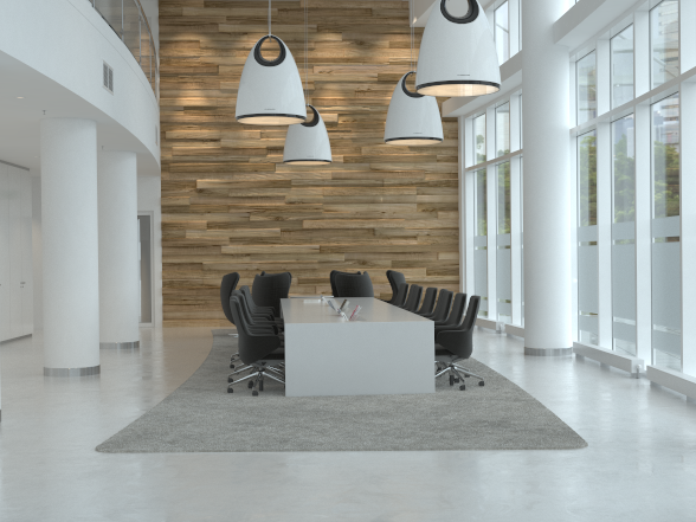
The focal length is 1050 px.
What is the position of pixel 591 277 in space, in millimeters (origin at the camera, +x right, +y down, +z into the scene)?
(3407, 233, 14614)

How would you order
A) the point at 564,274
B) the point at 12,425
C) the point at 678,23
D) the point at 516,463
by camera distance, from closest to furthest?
the point at 516,463
the point at 12,425
the point at 678,23
the point at 564,274

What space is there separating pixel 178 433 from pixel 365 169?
14.0 m

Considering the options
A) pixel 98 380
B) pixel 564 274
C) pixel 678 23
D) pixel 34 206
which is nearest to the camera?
pixel 678 23

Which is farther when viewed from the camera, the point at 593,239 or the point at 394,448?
the point at 593,239

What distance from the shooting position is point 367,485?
6370mm

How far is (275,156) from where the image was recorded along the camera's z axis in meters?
21.7

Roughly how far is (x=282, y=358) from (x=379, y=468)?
12.6 ft

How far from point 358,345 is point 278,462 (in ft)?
11.2

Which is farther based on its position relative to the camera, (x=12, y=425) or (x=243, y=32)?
(x=243, y=32)

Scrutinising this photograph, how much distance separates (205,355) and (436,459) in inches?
332

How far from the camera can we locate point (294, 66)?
12.9 meters

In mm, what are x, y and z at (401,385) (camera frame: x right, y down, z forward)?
(542, 1249, 10521)

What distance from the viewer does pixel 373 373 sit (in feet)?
34.4

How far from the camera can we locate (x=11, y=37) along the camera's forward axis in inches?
348

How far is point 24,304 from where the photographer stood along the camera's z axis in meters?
19.1

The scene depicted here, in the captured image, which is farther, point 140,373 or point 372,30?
point 372,30

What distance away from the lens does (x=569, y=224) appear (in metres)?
14.6

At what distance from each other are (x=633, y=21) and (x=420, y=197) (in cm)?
994

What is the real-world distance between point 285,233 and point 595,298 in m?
8.79

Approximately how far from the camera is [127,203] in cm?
1653

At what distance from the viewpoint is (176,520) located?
5609 mm

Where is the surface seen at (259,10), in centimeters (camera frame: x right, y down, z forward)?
(-181, -515, 2167)
